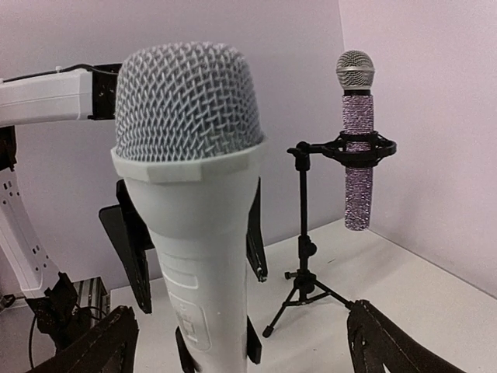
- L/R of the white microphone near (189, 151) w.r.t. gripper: left
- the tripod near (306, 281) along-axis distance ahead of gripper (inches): 10
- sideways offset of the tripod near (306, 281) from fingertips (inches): right 4
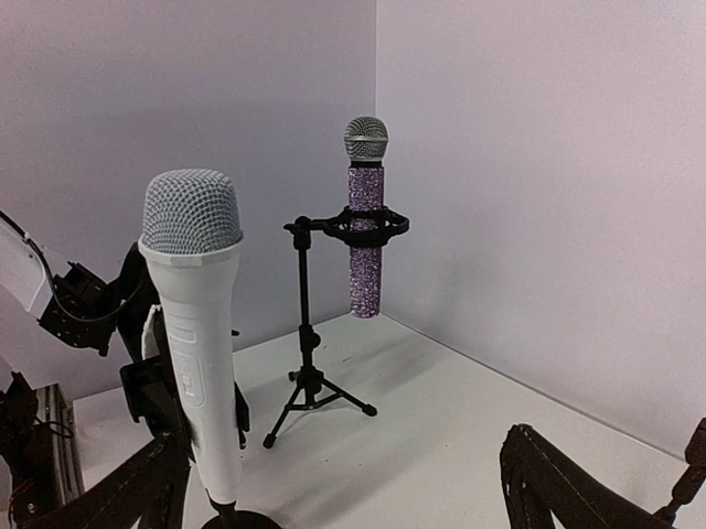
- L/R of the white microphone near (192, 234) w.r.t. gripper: left
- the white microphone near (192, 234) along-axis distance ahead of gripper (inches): 3
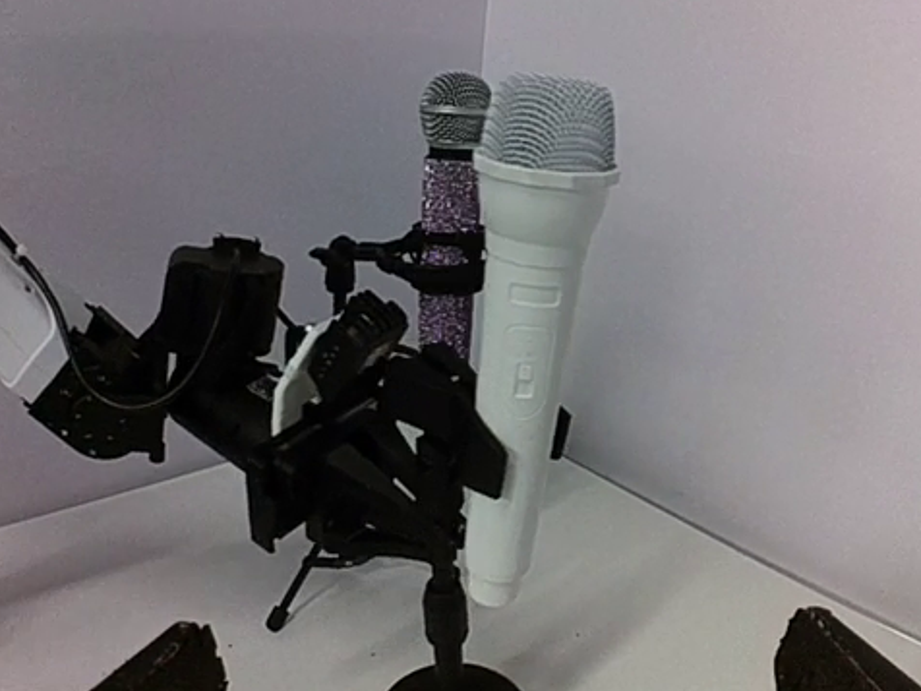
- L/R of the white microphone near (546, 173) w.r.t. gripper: right
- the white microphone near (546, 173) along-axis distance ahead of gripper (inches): 6
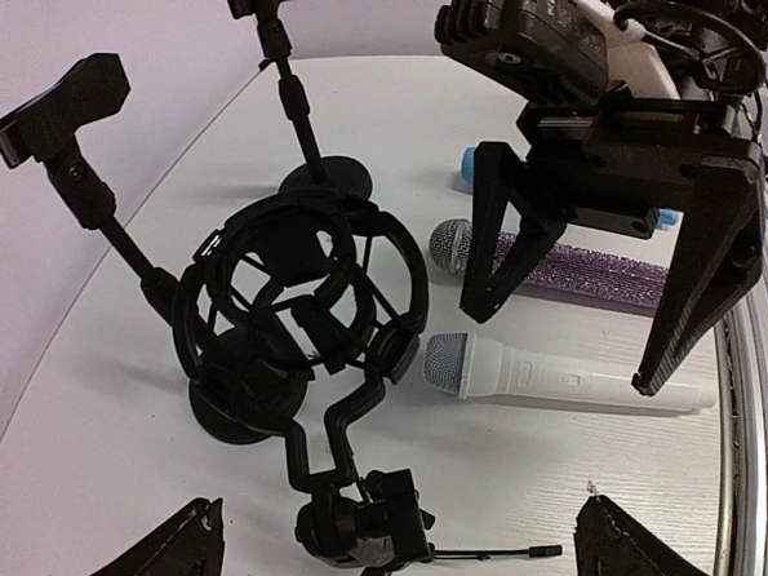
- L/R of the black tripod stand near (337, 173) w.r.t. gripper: left
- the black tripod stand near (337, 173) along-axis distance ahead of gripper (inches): 17
